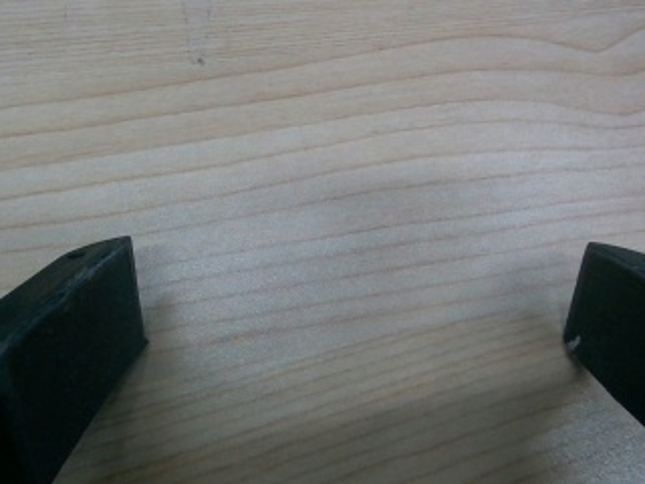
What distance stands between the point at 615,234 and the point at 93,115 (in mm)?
141

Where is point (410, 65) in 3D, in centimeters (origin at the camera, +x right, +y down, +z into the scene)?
(2.6, -5.2, 13.0)

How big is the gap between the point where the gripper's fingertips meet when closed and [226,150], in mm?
46

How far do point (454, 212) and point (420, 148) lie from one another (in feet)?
0.068

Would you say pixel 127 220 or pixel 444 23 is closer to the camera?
pixel 127 220

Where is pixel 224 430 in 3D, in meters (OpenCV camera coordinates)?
(-0.020, 0.039, 0.089)

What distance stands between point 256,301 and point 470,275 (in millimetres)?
50

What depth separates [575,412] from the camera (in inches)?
3.61

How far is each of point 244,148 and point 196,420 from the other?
0.068 metres

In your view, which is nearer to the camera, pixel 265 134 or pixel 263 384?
pixel 263 384

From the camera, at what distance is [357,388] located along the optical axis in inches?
3.65

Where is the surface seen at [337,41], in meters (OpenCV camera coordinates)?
(0.005, -0.061, 0.134)

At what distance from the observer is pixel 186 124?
12.0 centimetres

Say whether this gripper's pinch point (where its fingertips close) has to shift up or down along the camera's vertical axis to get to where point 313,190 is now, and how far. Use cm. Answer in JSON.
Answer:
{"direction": "up", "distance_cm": 2.1}

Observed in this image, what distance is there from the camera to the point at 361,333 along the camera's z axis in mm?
97

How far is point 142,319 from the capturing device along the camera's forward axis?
91 mm

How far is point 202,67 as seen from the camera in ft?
0.422

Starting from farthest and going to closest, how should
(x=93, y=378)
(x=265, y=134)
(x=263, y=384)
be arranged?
(x=265, y=134)
(x=263, y=384)
(x=93, y=378)

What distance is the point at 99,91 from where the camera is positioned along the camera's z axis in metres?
0.124

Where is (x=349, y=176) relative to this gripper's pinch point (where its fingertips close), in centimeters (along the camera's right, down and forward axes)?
(0.0, -2.5, 0.0)

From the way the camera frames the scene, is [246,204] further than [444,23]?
No

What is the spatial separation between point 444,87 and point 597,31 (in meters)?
0.056

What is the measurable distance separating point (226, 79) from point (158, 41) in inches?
1.08

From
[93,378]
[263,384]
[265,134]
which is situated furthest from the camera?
[265,134]

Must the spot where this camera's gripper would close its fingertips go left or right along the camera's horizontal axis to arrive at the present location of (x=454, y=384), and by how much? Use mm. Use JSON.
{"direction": "right", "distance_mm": 21}

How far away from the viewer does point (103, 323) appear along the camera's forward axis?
0.071 metres

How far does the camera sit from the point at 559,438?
0.090m
